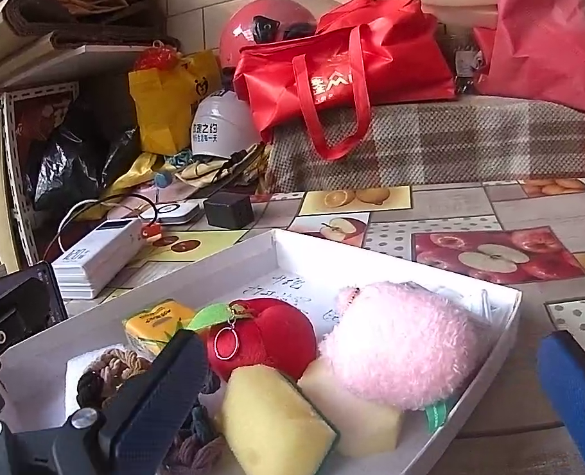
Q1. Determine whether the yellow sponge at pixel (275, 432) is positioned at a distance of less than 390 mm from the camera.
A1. Yes.

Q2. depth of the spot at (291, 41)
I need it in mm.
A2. 694 mm.

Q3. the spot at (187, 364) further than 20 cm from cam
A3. No.

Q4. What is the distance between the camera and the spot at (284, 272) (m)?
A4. 0.392 m.

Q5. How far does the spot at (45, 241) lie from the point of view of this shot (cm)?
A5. 102.4 cm.

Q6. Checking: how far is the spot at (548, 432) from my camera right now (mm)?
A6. 161 mm.

